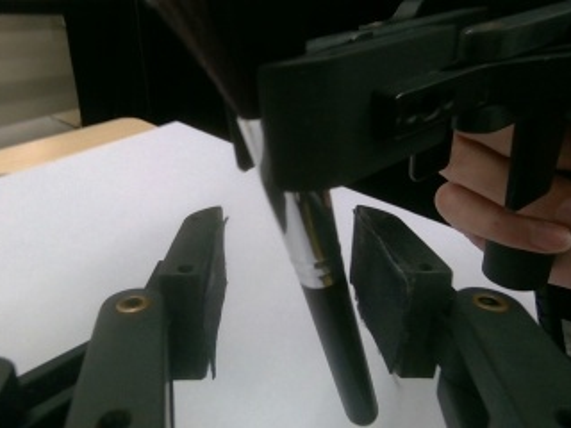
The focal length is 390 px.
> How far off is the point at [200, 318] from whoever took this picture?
88 mm
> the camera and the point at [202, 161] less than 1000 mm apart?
yes
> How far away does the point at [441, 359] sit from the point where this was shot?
91 mm
